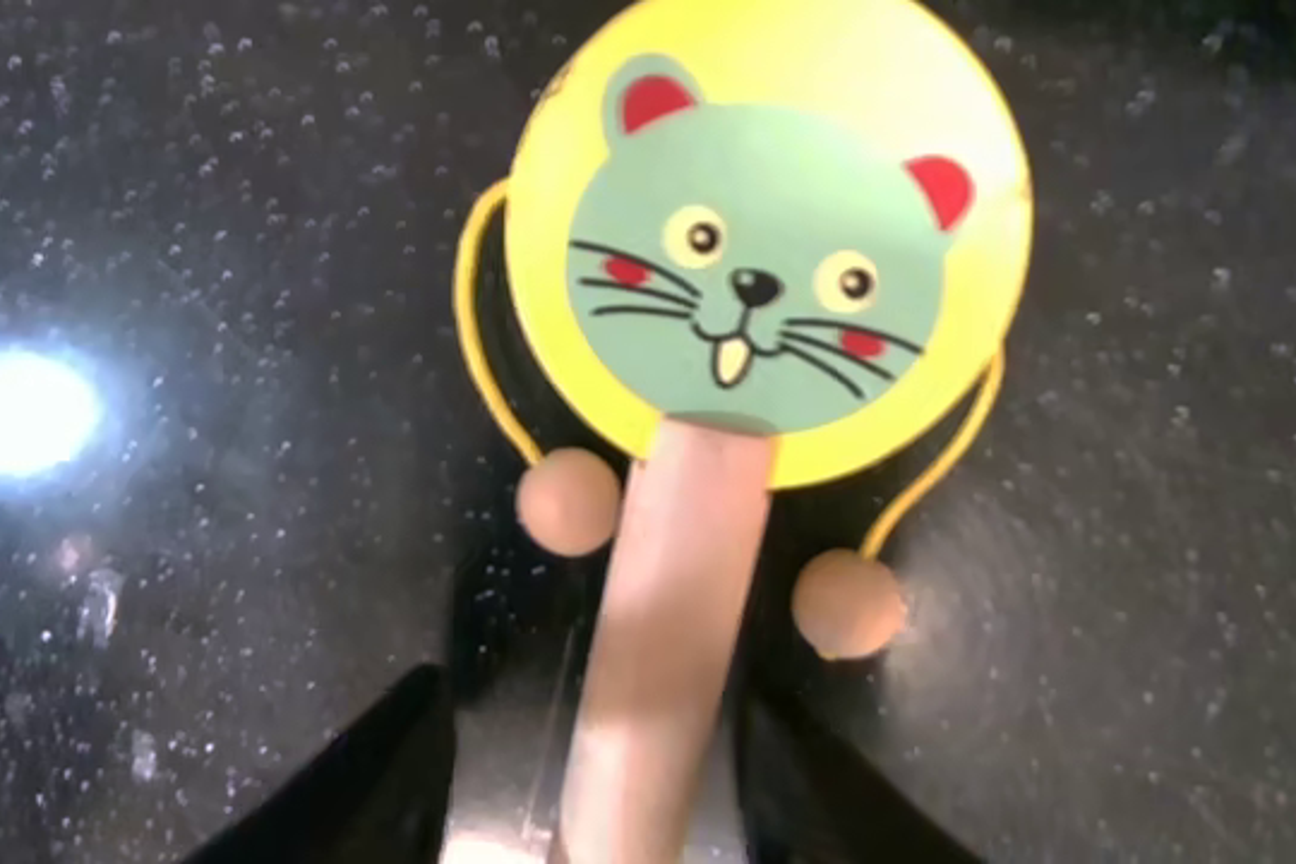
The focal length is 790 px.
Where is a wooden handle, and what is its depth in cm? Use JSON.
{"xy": [656, 627], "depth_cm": 7.7}
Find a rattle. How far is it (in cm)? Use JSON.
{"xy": [764, 241], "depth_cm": 7.1}
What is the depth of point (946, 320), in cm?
7.1
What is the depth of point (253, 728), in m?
0.105
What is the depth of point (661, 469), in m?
0.076
